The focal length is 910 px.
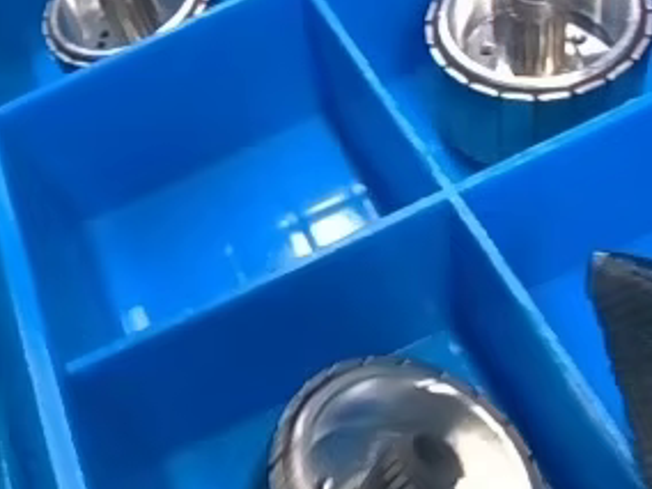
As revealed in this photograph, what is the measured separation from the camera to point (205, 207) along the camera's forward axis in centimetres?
16.1

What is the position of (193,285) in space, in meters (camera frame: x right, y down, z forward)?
(-0.023, 0.007, 0.154)

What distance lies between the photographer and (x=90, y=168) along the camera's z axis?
0.499ft

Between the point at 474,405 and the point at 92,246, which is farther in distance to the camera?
the point at 92,246

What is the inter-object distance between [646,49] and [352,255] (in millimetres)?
60

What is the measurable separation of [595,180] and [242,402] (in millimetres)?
57

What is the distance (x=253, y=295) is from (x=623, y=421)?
5.7cm

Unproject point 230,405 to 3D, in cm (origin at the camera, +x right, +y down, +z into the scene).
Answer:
(-1.4, 2.3, 12.9)

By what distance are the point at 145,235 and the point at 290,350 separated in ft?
0.151

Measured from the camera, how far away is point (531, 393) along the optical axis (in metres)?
0.118

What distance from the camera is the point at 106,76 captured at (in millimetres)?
140

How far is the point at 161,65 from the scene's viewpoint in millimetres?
144

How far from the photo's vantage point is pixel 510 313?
0.115 m

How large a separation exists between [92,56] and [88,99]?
0.71 inches

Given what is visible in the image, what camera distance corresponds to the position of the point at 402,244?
0.393ft

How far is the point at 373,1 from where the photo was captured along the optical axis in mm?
156

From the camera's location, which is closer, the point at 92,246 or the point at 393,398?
the point at 393,398

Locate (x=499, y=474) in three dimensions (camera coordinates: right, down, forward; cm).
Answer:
(2.0, 2.6, 11.1)

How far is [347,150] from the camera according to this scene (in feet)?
0.531

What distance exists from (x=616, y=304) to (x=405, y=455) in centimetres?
3.0
